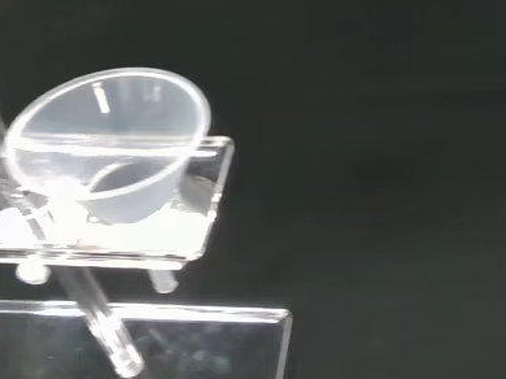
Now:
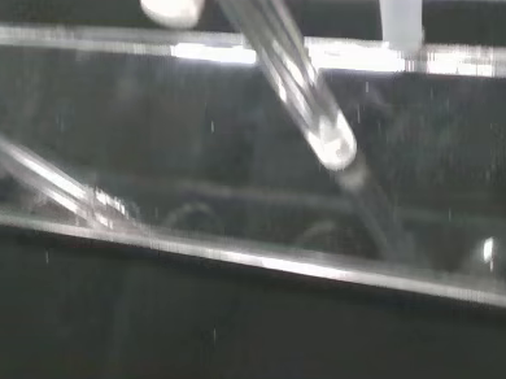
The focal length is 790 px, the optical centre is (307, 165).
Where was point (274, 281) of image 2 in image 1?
out of view
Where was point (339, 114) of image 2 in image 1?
[130, 344]
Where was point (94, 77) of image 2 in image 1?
out of view
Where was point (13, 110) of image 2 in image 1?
out of view
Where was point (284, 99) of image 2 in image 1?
[93, 332]
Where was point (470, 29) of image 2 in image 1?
[216, 292]
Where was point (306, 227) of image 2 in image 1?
out of view
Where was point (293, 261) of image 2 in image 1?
out of view
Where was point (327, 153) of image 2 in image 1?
[122, 368]
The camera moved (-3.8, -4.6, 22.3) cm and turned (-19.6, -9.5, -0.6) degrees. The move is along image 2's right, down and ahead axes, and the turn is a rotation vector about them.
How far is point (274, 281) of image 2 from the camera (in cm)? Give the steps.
Same point in image 1: out of view, so can't triangulate
Depth ≈ 30.4 cm
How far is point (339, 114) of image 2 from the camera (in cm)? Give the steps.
Same point in image 1: (130, 344)
Lens distortion: small
Corrected for the turn = (130, 344) rotated by (19.6, 9.5, 0.6) degrees = (266, 68)
Disparity in x = 266 − 339 = -73 px
Pixels from centre = 266 − 307 = -41 px
Depth = (focal length × move right − pixels from centre × move ahead) ÷ disparity = (790 × (-3.8) − (-41) × 22.3) ÷ (-73) = (-3002 − (-914.3)) ÷ (-73) = -2087.7 ÷ (-73) = 28.6 cm
